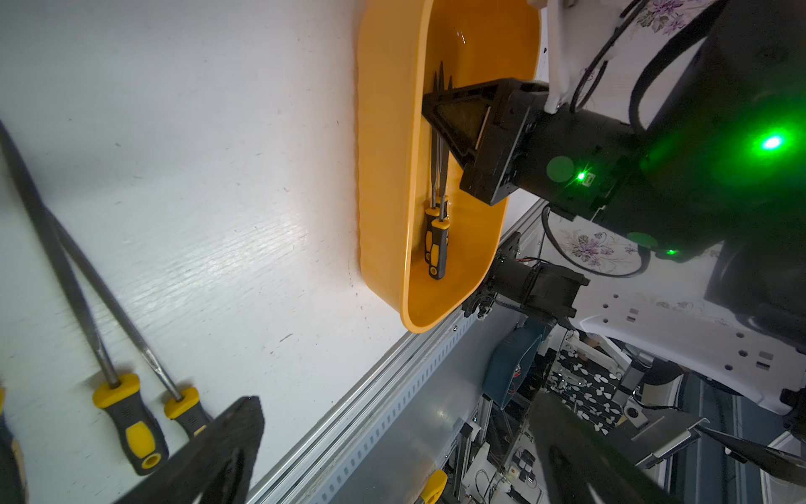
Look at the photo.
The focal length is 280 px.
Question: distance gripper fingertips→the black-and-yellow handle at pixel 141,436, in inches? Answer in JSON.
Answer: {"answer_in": 6.1}

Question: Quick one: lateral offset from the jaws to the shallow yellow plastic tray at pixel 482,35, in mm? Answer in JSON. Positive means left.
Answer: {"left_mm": -76}

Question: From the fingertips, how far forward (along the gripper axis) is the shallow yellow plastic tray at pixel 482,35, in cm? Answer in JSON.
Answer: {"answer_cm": 24.2}

